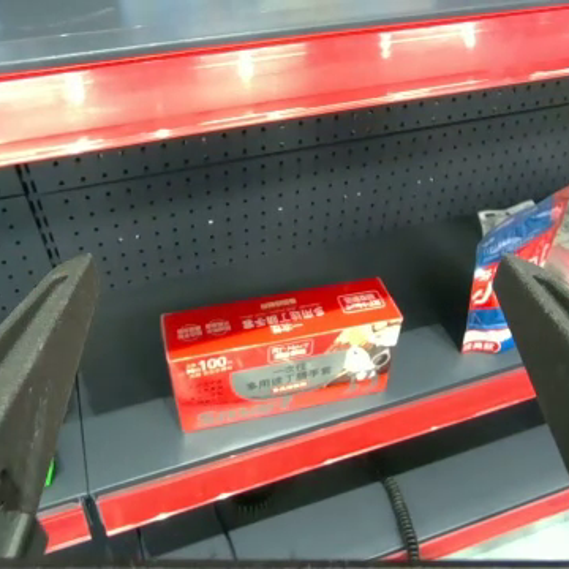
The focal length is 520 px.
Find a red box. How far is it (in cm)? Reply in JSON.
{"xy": [272, 354], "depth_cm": 51.5}
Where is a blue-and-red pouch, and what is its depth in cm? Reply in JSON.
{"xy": [522, 236], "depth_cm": 57.3}
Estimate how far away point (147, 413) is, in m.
0.594
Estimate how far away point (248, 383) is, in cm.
53.3
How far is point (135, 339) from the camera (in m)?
0.684
